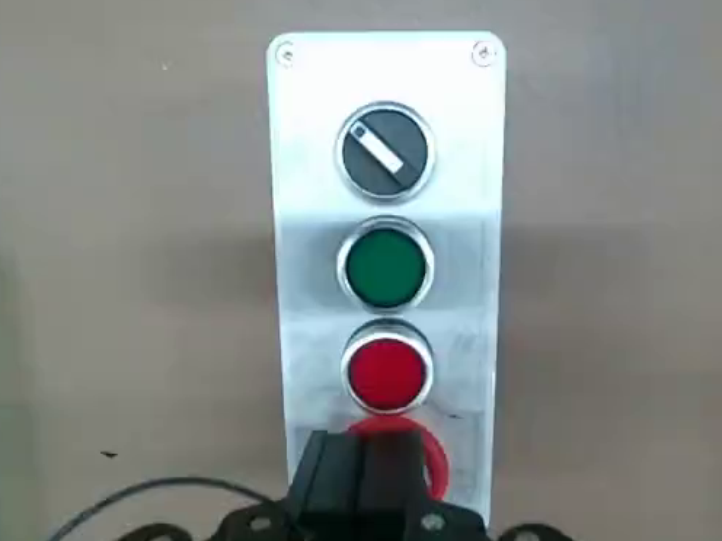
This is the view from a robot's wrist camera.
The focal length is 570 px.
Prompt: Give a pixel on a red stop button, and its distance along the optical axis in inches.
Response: (x=437, y=466), 6.9 in

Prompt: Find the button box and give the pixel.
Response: (x=440, y=191)

